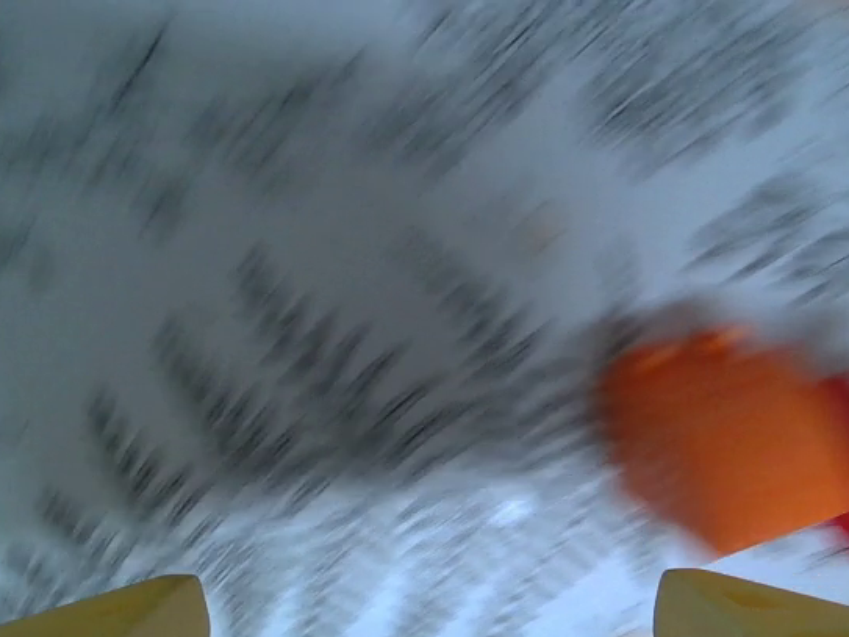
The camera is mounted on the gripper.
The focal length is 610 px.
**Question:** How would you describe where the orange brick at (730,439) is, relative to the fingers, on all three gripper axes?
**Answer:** Right by 2 inches, up by 1 inch, forward by 1 inch

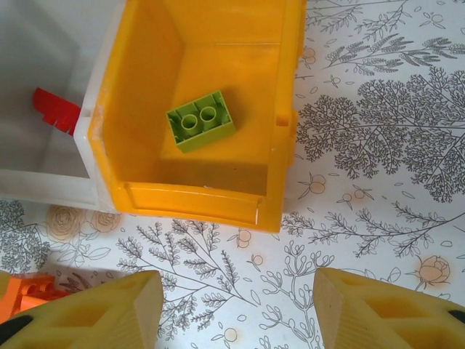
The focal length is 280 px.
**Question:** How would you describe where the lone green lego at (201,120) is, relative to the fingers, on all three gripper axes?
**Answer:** Left by 1 inch, up by 1 inch, forward by 6 inches

